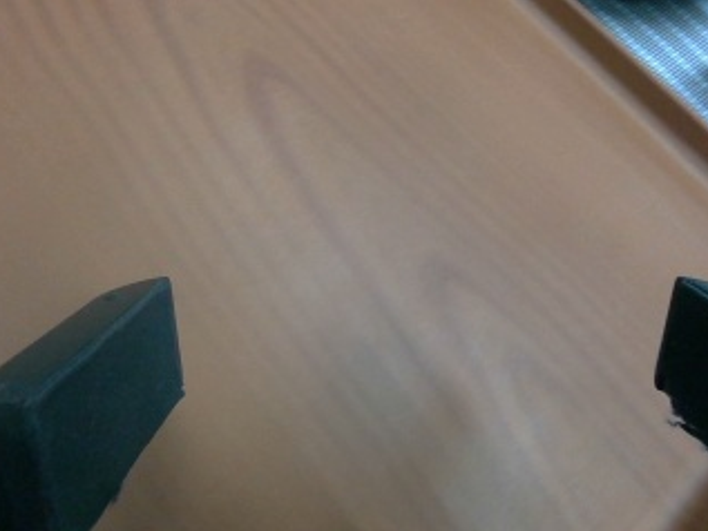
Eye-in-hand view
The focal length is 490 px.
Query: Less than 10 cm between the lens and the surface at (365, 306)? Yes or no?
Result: No.
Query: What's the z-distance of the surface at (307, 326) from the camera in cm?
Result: 14.9 cm.
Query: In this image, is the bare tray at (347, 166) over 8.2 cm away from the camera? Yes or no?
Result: Yes.
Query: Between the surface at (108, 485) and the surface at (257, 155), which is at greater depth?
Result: The surface at (257, 155).
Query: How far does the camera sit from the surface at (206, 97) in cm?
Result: 17.2 cm.
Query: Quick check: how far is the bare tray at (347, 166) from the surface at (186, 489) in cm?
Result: 11.0 cm.
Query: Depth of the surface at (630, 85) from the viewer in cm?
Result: 19.0 cm.
